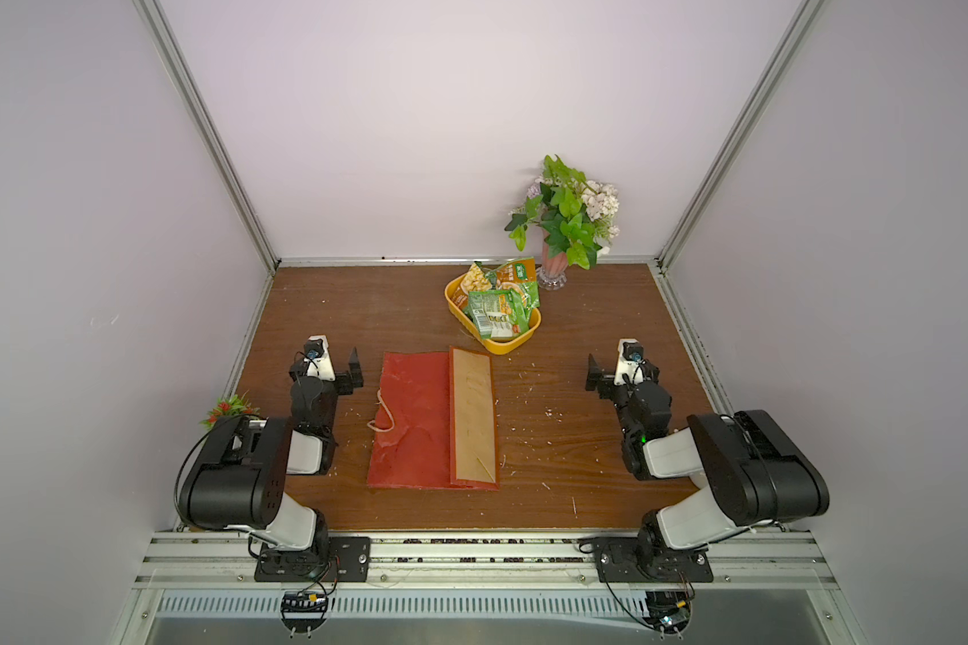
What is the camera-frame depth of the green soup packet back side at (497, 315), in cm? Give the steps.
Real size ≈ 13.1 cm
Edge pixels: (497, 289), (497, 341)
Size in pixels = 341 - 289 = 52 px
Focal length ≈ 410 px
Depth = focal length * real size / size in pixels = 410 * 13.1 / 52 = 103.3 cm
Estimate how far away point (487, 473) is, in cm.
83.2
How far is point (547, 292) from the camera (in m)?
1.168
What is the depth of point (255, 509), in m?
0.446
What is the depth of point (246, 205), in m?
1.095
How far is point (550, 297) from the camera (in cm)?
115.8
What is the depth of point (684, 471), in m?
0.609
